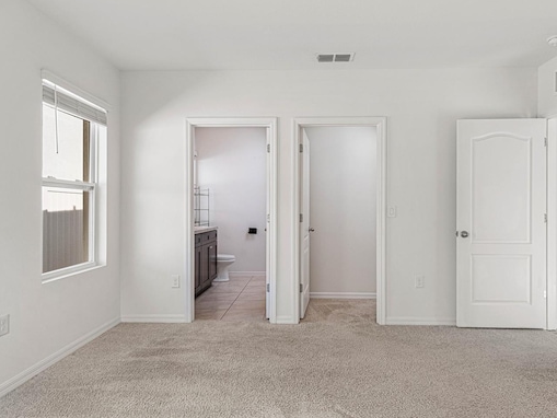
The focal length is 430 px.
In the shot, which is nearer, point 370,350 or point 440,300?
point 370,350

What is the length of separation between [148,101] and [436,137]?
285 centimetres

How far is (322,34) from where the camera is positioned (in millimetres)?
3374

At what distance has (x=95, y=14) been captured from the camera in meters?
3.09

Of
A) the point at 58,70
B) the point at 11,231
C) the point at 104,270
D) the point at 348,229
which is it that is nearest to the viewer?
the point at 11,231

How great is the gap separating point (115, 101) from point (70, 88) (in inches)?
33.6

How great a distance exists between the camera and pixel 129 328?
13.2ft

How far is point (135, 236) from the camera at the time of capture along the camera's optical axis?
14.1 feet

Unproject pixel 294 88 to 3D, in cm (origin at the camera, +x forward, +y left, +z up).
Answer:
(424, -16, 119)

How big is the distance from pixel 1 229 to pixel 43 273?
0.63 m

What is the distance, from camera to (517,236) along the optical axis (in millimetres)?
3964

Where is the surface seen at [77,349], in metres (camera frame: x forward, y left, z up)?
(3.40, 1.58, -1.11)

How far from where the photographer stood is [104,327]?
393 centimetres

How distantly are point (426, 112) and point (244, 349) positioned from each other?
2.77m

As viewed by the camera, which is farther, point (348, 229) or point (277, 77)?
point (348, 229)

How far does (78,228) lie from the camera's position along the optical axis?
3711 mm

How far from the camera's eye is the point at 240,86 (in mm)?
4261

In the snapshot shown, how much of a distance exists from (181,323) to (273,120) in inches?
85.8

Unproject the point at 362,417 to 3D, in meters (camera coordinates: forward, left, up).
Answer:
(2.26, -0.45, -1.10)

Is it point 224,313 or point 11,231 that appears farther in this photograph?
point 224,313

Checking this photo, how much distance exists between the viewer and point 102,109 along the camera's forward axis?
12.9 ft

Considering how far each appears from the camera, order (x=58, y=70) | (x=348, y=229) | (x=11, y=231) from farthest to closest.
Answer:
1. (x=348, y=229)
2. (x=58, y=70)
3. (x=11, y=231)

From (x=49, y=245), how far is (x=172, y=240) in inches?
48.5
